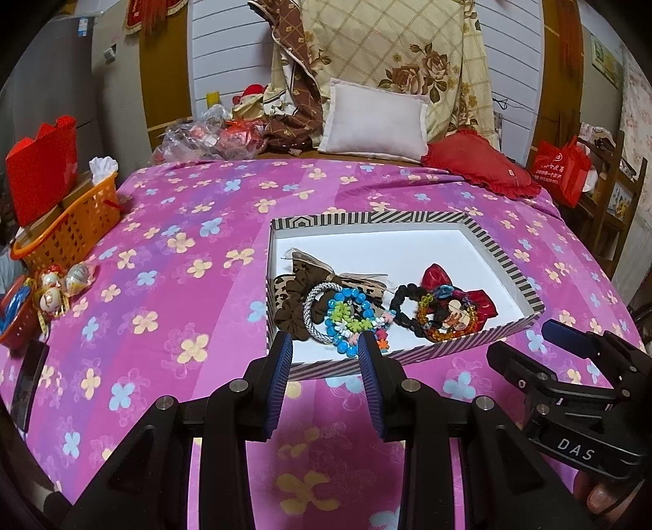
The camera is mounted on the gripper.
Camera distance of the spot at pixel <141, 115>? 908 millimetres
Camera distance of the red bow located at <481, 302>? 264 millimetres
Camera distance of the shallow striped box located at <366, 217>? 365 millimetres
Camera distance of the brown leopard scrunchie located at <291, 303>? 244 millimetres
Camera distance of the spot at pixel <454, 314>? 248 millimetres
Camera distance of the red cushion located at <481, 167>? 607 millimetres
